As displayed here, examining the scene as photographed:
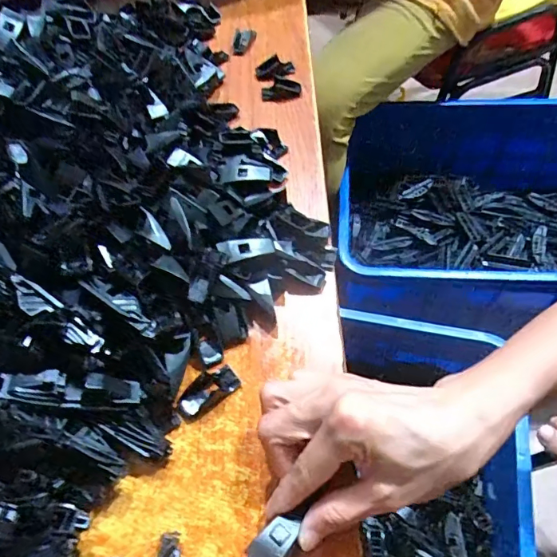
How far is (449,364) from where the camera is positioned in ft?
2.222

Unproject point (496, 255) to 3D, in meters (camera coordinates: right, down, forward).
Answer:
(0.356, -0.037, 0.758)

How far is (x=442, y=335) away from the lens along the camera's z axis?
0.647m

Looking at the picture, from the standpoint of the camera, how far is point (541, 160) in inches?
38.87

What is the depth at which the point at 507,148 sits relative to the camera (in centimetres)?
96.6

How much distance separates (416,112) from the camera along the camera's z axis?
906 millimetres

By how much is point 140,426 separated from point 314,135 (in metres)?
0.301

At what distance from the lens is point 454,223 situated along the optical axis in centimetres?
79.9

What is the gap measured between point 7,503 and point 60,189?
0.667 feet

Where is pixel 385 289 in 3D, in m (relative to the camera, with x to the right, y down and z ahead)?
(0.168, 0.017, 0.732)

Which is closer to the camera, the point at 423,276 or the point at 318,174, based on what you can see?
the point at 318,174

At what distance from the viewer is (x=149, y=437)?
28.3 cm

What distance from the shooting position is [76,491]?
265 millimetres

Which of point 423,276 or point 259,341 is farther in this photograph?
point 423,276

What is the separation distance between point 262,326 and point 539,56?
981 mm

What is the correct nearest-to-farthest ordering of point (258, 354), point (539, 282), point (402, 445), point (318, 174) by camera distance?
point (402, 445) → point (258, 354) → point (318, 174) → point (539, 282)

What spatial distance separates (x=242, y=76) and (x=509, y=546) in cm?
65.2

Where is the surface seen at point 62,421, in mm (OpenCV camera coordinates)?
(-125, 83, 270)

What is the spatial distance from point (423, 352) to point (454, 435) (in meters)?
0.468

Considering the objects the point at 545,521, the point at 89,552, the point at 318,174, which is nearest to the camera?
the point at 89,552

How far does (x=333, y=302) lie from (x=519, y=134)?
805 millimetres

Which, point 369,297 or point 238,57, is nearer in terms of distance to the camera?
point 238,57

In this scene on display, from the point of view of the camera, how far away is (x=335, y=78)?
0.682 metres
